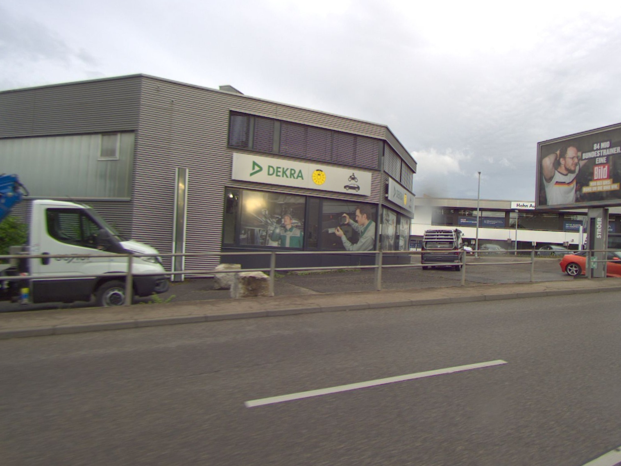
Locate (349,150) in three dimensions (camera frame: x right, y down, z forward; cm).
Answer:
(186, -373, 1892)

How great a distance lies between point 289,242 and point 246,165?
11.4 feet

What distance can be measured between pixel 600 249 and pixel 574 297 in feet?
23.4

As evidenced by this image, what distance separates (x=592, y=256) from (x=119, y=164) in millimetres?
17640

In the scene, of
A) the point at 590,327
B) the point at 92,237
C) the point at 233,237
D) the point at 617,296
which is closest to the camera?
the point at 590,327

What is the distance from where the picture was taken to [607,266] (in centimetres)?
1697

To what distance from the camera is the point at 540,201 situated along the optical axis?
53.6ft

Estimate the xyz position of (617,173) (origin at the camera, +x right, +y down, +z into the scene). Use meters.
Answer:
(10.88, -2.03, 13.53)

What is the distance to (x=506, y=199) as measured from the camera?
1808 inches

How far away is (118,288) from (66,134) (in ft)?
35.8

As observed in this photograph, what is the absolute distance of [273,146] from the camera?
16703 mm

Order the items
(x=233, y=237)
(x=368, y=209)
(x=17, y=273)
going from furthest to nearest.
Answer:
1. (x=233, y=237)
2. (x=368, y=209)
3. (x=17, y=273)

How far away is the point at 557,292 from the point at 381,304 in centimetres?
500

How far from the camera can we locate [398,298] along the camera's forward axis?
798 cm

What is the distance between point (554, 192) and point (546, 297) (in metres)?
8.89

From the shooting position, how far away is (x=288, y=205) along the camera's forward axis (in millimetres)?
17001

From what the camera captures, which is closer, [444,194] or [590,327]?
[590,327]

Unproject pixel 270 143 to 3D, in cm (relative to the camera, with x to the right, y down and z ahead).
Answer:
(-159, -354, 1674)

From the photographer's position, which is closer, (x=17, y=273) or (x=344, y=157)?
(x=17, y=273)

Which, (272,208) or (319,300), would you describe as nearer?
(319,300)

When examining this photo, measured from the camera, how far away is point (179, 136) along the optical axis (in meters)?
15.3

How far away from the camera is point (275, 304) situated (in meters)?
7.27

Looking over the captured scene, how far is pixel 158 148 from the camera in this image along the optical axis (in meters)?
15.1
